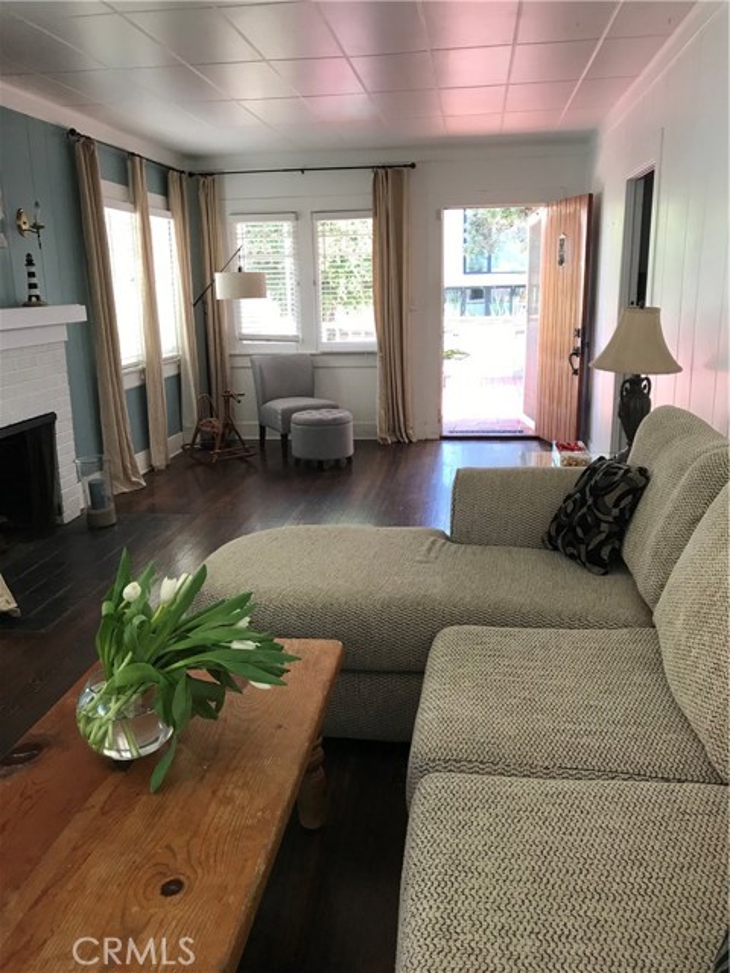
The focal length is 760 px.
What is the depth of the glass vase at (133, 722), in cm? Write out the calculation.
Opposite edges: (77, 701), (165, 745)
Physical size ≈ 18.7 cm
Size in pixels = √((165 − 77)² + (745 − 701)²) = 98 px
Depth = focal length × physical size ÷ size in pixels = 760 × 18.7 ÷ 98 = 145.0 cm
